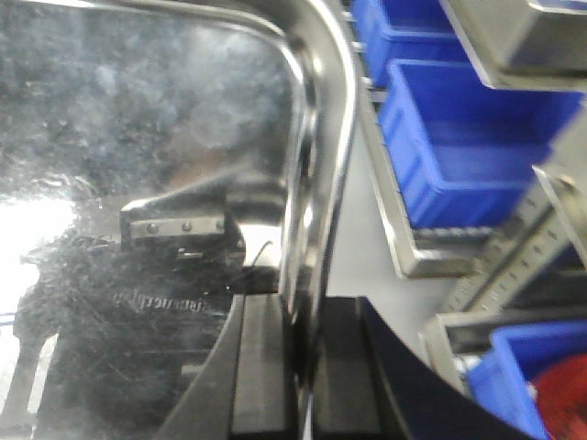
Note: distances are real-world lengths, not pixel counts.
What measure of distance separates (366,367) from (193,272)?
0.308 feet

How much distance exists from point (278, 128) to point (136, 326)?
8.9 centimetres

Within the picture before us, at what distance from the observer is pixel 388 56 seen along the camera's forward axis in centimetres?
107.9

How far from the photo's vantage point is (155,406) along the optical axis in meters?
0.173

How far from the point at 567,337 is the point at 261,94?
830 millimetres

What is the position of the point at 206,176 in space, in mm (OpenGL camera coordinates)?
(-30, 10, -159)

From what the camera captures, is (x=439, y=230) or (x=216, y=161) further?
(x=439, y=230)

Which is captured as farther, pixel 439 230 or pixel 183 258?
pixel 439 230

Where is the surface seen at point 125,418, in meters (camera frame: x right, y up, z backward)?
(-0.062, -0.080, -0.171)

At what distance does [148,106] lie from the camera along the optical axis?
14.9 centimetres

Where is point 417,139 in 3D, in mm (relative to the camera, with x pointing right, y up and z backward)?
(239, 124, -873)

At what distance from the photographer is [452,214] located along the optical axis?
33.69 inches

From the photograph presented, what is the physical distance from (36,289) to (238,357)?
4.44 inches

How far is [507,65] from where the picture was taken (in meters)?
0.551

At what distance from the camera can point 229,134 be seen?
15.2 centimetres

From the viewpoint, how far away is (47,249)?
6.41 inches

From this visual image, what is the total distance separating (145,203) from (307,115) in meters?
0.065

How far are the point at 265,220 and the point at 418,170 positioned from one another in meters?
0.722

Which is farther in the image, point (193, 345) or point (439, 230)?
point (439, 230)

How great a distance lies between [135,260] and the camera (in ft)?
0.534

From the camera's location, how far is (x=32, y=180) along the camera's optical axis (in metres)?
0.160
